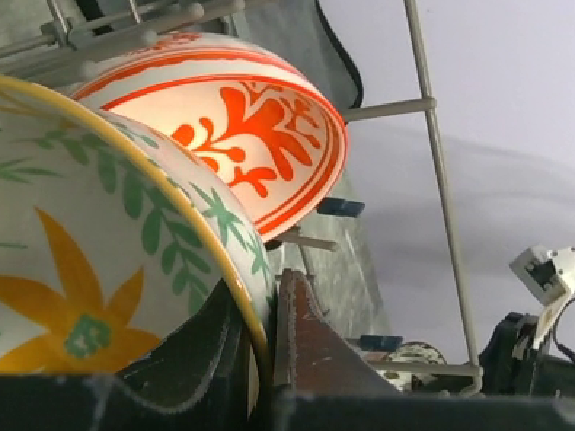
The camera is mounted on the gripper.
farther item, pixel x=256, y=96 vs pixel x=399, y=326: pixel x=399, y=326
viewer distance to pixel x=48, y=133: 141mm
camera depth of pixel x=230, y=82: 200mm
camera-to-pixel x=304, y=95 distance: 195mm
